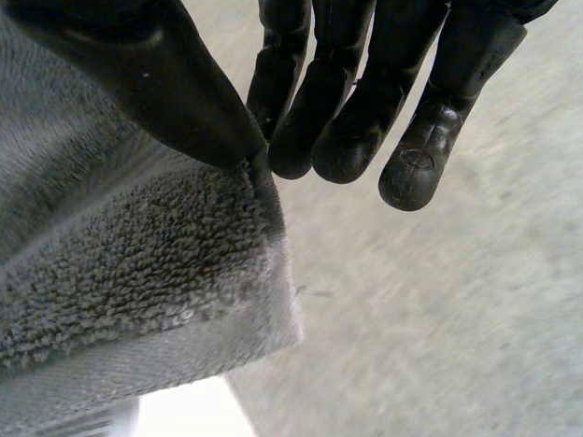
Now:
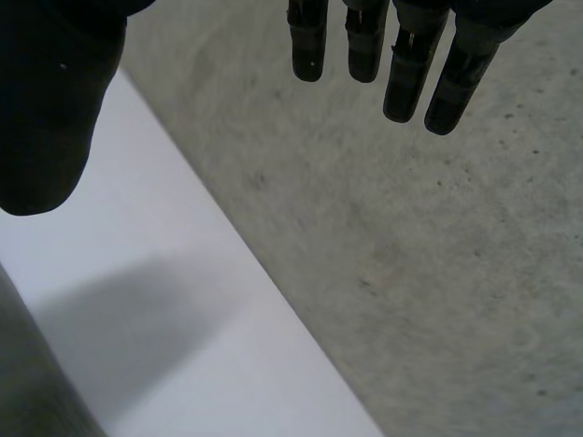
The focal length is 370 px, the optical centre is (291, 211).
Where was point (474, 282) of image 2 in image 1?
[346, 360]
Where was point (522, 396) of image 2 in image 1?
out of view
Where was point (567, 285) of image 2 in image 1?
[406, 369]
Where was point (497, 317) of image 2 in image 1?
[360, 387]
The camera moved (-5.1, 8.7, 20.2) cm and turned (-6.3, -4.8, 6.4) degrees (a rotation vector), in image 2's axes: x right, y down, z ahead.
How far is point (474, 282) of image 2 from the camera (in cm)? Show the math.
Match in image 1: (346, 360)
Lens distortion: small
With the camera's turn undone = (346, 360) rotated by (6.3, 4.8, -6.4) degrees = (389, 308)
Disparity in x = 389 - 474 = -85 px
Pixels from centre = 389 - 291 = 98 px
Depth = (focal length · move right - pixels from centre · move ahead) / disparity = (370 · (-5.1) - 98 · 20.2) / (-85) = (-1887 - 1979.6) / (-85) = -3866.6 / (-85) = 45.5 cm
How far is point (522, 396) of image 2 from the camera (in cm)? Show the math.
Match in image 1: out of view, so can't triangulate
Estimated depth ≈ 45.7 cm
